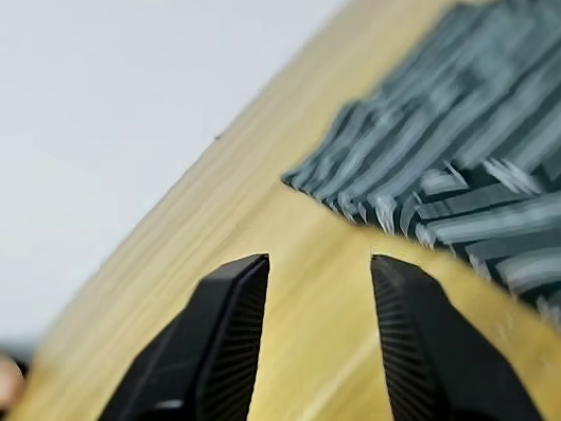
depth reading for the spot at pixel (397, 104): 12.6 inches
lens-to-spot at pixel (309, 301) distance: 9.0 inches
direct distance the spot at pixel (188, 331)–the spot at pixel (309, 301): 7.0 inches
closer to viewer the spot at pixel (325, 194) vs the spot at pixel (545, 123): The spot at pixel (545, 123)
